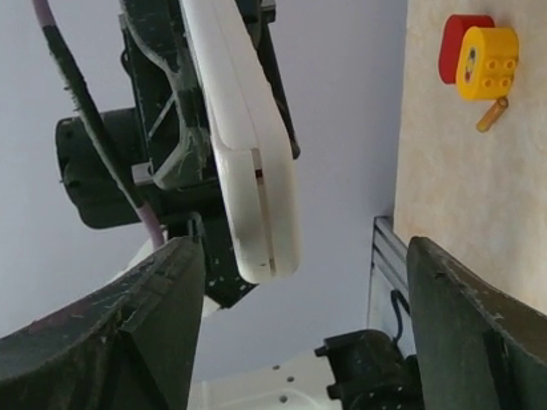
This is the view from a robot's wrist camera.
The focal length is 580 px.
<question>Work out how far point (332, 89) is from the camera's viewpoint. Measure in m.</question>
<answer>Somewhere near 0.744m.</answer>
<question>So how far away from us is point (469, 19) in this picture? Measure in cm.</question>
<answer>It's roughly 48.2cm from the lens.</answer>
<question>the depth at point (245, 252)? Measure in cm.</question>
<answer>About 15.1cm.</answer>
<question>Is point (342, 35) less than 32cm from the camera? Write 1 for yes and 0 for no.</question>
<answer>0</answer>
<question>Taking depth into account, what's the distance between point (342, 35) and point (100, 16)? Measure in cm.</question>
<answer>That's roughly 29.3cm.</answer>
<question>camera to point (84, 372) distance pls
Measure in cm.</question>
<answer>Looks like 7.5cm.</answer>
